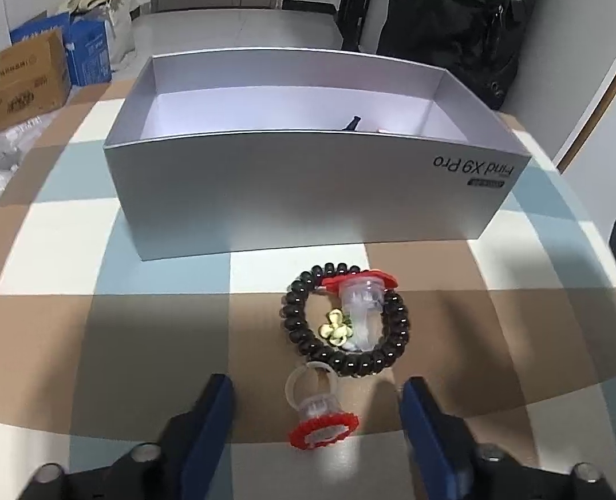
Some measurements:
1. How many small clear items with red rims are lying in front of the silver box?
There are two of them.
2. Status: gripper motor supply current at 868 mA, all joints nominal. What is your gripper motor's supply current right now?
My gripper motor's supply current is 868 mA.
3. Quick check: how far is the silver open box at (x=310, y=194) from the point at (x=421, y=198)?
Somewhere around 51 millimetres.
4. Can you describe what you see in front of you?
I see an open silver box on a checkered surface, with a black beaded-looking ring and some small clear and red items in front of it.
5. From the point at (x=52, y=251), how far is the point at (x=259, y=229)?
Roughly 109 millimetres.
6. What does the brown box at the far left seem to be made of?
Cardboard
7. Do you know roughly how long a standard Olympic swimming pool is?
About 50 metres
